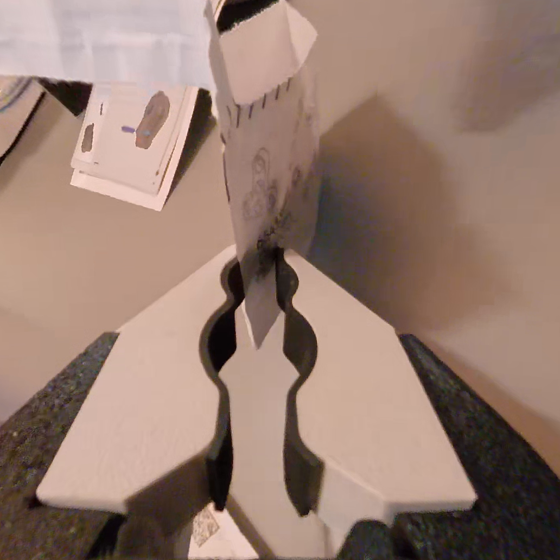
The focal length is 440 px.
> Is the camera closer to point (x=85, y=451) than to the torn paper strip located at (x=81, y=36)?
yes
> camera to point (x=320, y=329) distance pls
approx. 10cm
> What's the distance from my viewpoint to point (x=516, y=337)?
approx. 16cm
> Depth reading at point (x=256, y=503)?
approx. 17cm
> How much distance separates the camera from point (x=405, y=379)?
approx. 9cm
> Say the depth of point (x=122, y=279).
approx. 27cm
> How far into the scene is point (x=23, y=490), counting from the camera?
approx. 6cm
